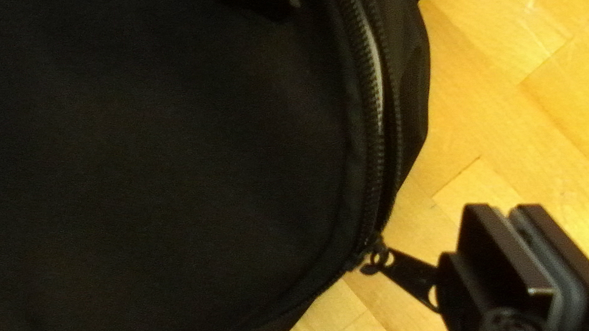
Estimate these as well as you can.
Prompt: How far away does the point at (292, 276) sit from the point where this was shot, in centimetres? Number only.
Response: 19.2

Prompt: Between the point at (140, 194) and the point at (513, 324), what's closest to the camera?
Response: point at (513, 324)

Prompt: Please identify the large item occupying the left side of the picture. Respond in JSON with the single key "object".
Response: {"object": "black fabric bag with a zipper"}

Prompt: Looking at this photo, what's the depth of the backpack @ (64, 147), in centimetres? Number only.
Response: 21.0

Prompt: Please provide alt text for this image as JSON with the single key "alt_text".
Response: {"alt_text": "A black zippered bag on a light wooden surface, with a dark gripper near the zipper pull."}

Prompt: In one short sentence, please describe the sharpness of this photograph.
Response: The photograph is somewhat blurry and lacks fine detail.

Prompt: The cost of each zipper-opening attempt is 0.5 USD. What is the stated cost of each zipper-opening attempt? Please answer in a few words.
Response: 0.5 USD per attempt

